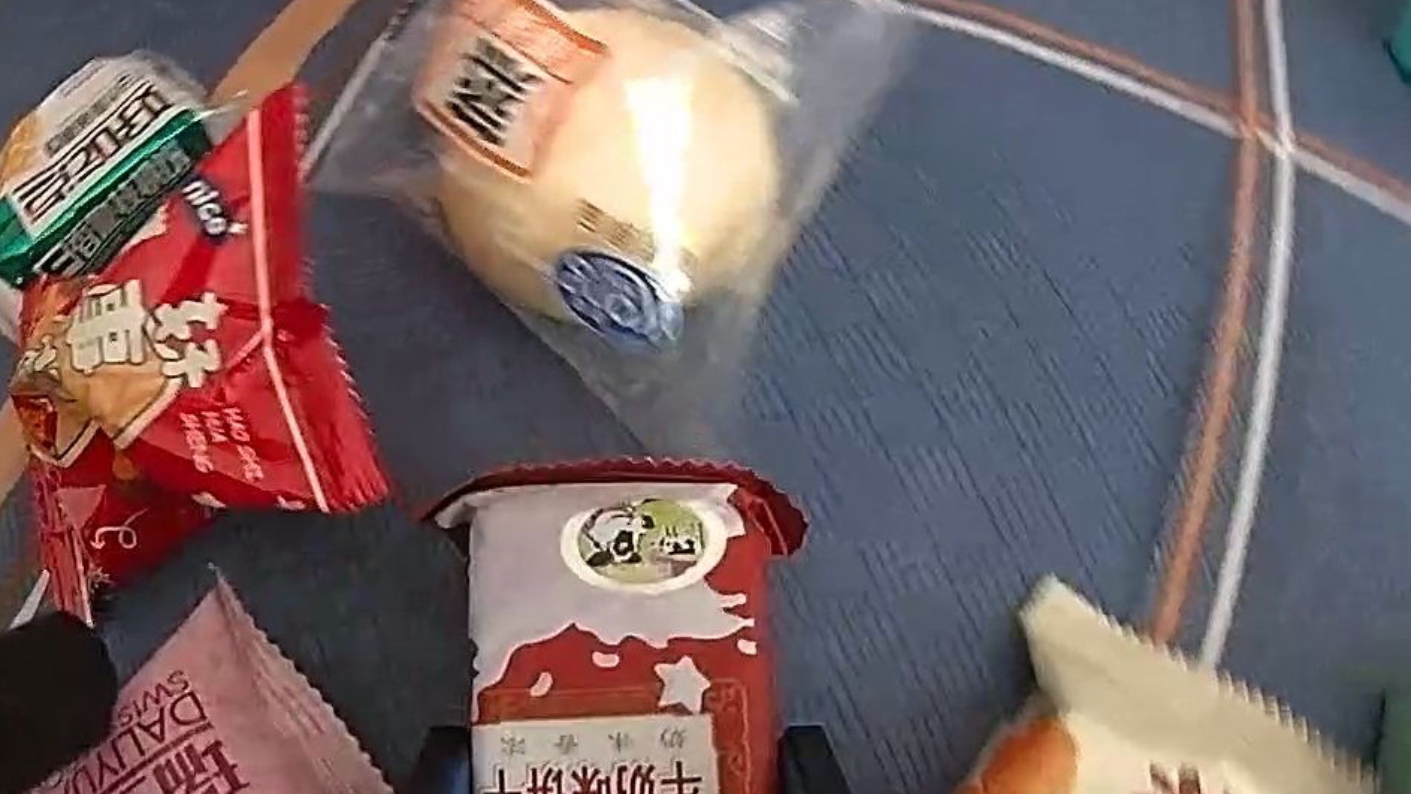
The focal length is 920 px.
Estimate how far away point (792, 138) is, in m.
0.131
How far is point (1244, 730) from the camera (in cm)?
10.9
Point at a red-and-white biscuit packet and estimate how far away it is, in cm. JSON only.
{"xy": [624, 694], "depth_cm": 11.3}
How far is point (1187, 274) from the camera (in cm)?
14.6
